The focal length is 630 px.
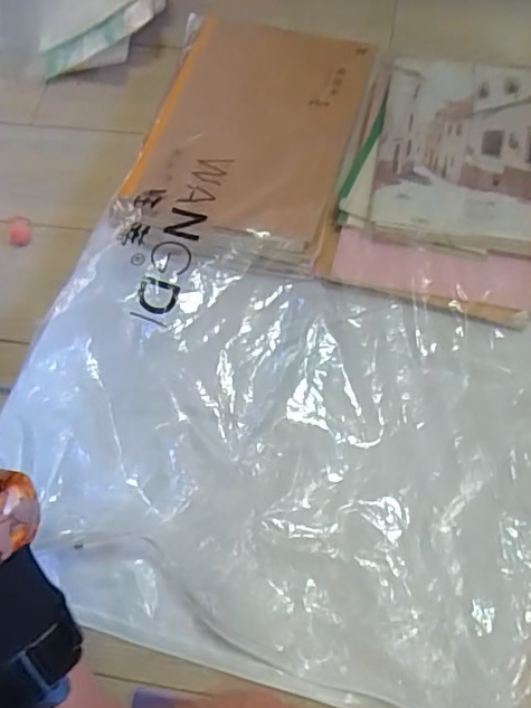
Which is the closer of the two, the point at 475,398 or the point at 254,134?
the point at 475,398

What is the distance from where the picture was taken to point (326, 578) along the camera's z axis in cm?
46.2

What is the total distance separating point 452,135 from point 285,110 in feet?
0.53

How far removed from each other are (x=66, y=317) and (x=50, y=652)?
0.954ft

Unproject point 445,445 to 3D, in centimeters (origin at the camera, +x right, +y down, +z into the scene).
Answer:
(14.3, 7.3, 49.2)

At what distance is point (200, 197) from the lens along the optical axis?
56.6 cm

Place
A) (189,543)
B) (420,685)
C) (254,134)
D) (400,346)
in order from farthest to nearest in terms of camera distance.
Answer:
(254,134)
(400,346)
(189,543)
(420,685)

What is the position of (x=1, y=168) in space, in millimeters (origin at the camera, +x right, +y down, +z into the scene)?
(-280, -196, 693)

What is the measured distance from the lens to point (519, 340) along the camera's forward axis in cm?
53.1

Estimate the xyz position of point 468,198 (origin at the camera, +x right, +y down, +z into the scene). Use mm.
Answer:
(182, -138, 567)

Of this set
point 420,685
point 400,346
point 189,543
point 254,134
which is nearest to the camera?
point 420,685

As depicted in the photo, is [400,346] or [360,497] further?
[400,346]

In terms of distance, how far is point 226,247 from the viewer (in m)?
0.56

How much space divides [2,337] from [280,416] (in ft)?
0.90

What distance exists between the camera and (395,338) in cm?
54.2

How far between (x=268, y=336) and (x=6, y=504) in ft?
0.89

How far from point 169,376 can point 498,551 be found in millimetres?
283

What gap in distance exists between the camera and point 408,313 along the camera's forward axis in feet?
1.81

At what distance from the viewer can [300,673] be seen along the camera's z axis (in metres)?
0.43

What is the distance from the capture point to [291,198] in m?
0.57

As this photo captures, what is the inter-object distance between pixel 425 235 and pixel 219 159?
19.8 centimetres

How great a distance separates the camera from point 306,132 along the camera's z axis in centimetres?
62.4

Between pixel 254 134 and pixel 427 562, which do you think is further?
pixel 254 134
